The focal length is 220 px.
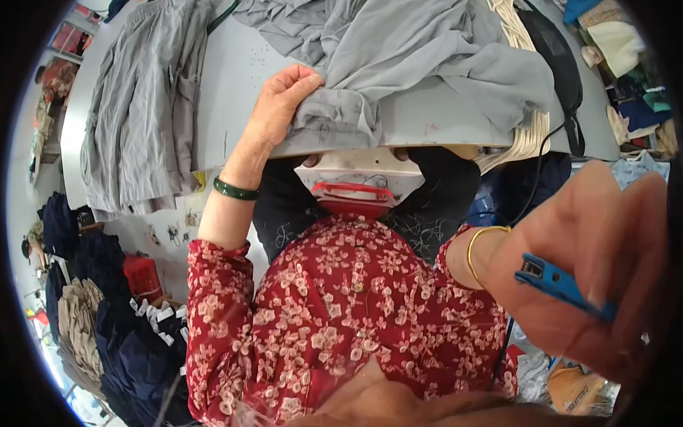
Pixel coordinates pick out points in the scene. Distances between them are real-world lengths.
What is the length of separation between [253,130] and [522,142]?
1.375 feet

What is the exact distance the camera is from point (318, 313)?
0.739ft

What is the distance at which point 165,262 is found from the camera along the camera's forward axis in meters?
1.18

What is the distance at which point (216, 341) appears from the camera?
17.8 centimetres

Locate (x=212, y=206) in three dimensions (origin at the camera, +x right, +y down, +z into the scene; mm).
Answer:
(-171, -9, 259)

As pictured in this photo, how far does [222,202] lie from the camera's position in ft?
0.84

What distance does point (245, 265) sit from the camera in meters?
0.31

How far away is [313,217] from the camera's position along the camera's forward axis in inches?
18.80

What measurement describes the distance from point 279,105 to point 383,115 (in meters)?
0.15

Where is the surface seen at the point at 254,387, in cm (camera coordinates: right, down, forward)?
(-8.0, 15.9, 14.4)

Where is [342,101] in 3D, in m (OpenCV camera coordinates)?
(0.001, -0.135, 0.244)

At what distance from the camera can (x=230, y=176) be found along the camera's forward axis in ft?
0.84

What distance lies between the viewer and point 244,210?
0.929 ft

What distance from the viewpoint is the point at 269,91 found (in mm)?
224
